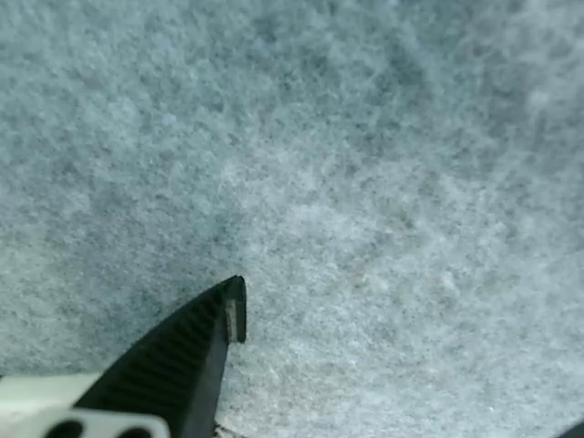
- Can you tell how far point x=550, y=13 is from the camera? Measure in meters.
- 0.094 m
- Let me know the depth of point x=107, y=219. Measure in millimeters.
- 125 mm
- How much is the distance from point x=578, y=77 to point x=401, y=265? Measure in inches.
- 2.6 in
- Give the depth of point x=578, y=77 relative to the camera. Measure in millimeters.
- 100 mm
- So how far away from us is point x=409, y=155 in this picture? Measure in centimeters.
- 11.2 cm
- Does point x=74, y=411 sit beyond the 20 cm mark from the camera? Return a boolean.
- False
